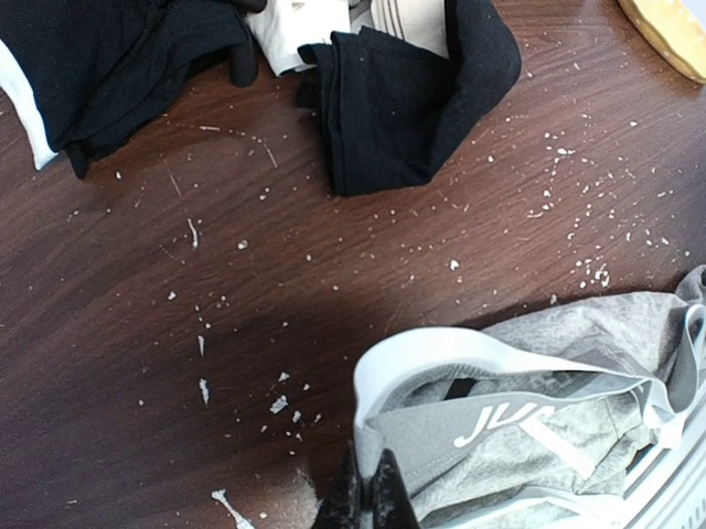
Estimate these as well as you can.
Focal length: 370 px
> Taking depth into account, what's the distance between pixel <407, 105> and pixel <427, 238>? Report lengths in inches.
2.9
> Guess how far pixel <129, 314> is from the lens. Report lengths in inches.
6.5
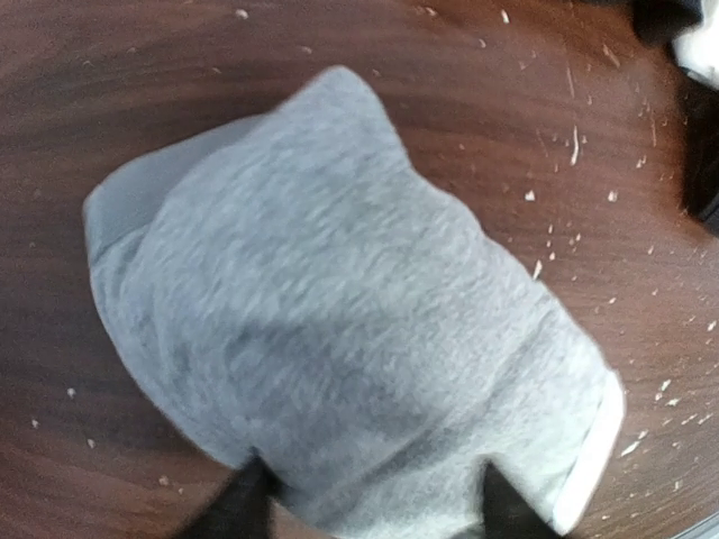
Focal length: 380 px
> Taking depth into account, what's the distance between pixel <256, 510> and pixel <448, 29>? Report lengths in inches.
6.7
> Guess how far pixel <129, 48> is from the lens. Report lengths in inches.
4.3
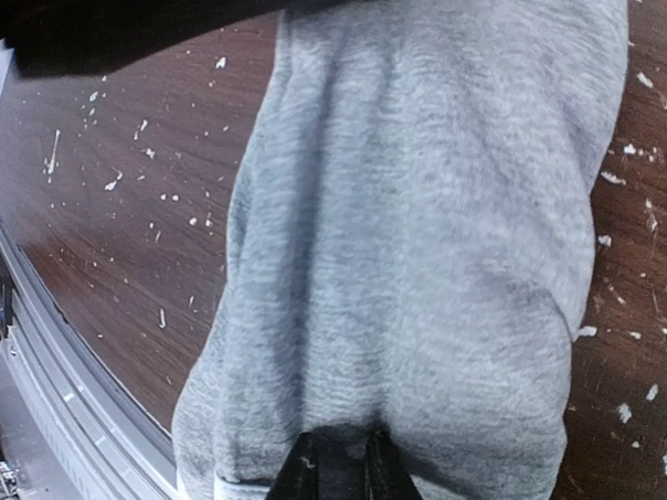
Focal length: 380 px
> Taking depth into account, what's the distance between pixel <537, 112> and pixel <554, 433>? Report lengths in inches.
2.8
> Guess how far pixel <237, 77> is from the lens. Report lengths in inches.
4.7
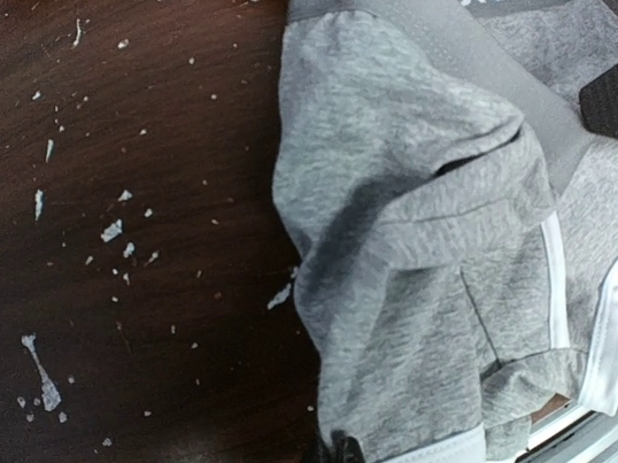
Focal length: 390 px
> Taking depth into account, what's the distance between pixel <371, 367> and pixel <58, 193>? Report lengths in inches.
5.2
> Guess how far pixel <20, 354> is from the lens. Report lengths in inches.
4.8
